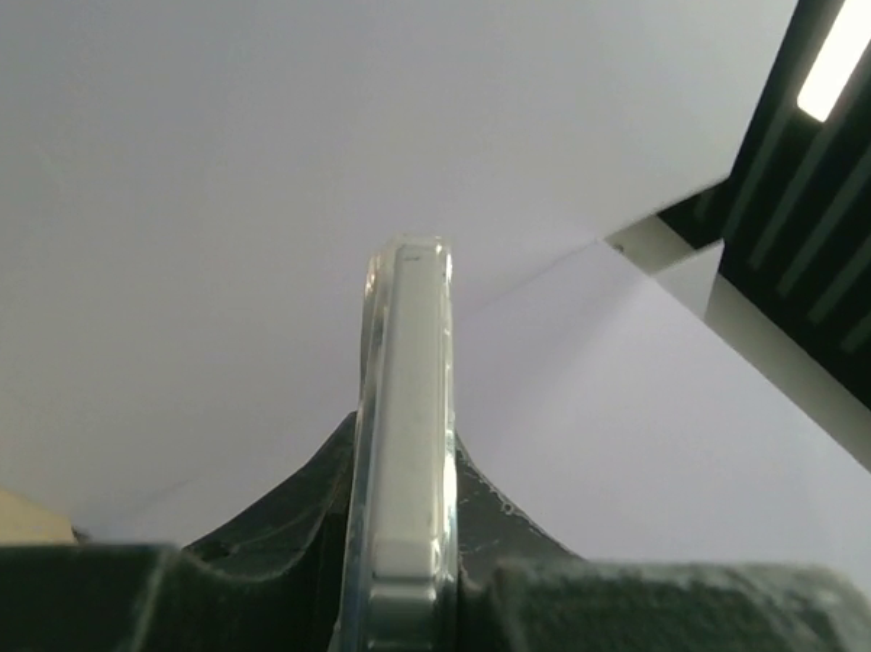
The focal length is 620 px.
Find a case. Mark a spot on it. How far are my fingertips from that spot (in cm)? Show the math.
Where the fingertips would meet: pixel (400, 424), depth ≈ 14.8 cm
Case: pixel (407, 390), depth ≈ 7.9 cm
Ahead = object depth − fingertip depth = 7.9 − 14.8 = -6.9 cm
Right of the fingertips ≈ 0.5 cm
Down from the fingertips ≈ -1.6 cm
Straight-line distance = √(ahead² + right² + down²) = √((-6.9)² + 0.5² + (-1.6)²) = 7.1 cm
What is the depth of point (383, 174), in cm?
71.2
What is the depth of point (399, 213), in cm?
76.9
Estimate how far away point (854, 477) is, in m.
0.792
